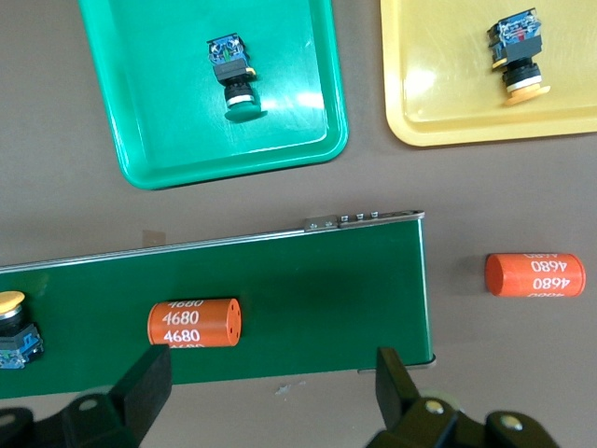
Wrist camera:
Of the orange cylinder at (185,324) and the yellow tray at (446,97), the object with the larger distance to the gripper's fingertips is the yellow tray.
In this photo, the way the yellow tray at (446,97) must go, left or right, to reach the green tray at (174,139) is left.
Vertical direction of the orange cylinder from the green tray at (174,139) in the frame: down
